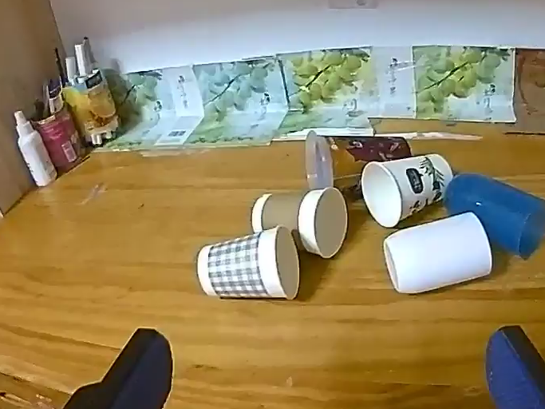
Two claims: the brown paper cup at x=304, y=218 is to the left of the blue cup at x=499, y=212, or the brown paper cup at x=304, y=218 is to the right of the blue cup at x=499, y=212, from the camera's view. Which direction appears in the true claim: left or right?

Left.

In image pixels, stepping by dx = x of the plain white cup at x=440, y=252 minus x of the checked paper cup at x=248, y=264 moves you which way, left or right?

Right.

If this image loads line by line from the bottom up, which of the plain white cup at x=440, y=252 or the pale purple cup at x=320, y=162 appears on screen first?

The plain white cup.

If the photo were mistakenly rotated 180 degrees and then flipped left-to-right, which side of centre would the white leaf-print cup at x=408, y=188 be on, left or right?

Right.

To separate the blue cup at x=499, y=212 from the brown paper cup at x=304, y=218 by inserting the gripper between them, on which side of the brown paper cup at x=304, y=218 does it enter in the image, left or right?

Right.

